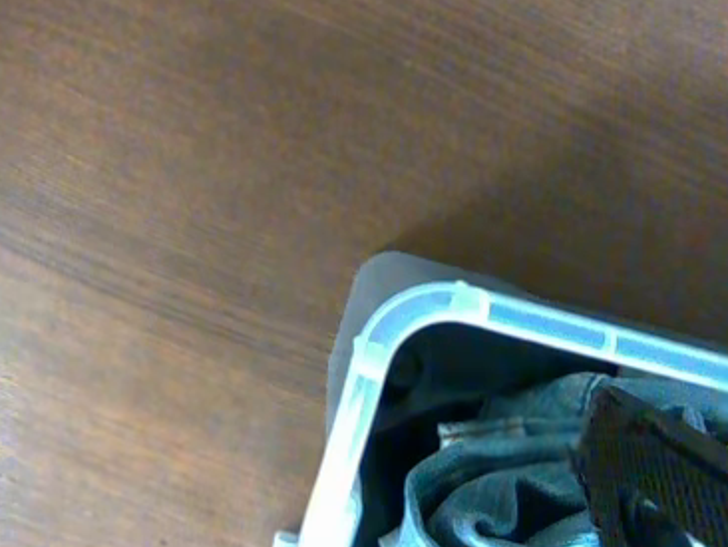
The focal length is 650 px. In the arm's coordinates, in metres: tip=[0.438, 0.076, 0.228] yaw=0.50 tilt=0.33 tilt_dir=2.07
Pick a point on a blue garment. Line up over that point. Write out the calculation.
Blue garment: pixel (496, 500)
Spot straight below the gripper: (273, 203)
Gap right in the picture ≈ 0.072 m
Gap up in the picture ≈ -0.075 m
Picture right, in the arm's axes = (cos(yaw), sin(yaw)) = (cos(0.50), sin(0.50)) = (0.878, 0.479)
Picture up, in the arm's axes = (-sin(yaw), cos(yaw)) = (-0.479, 0.878)
Move = gap right · picture right + gap up · picture up = 0.072 · (0.878, 0.479) + (-0.075) · (-0.479, 0.878) = (0.099, -0.031) m
Target = tip + move = (0.438, 0.076) + (0.099, -0.031) = (0.537, 0.045) m
Distance to move = √(0.099² + (-0.031)²) = 0.104 m
Lined up already (within 0.02 m)? 0.104 ≥ 0.02, so no
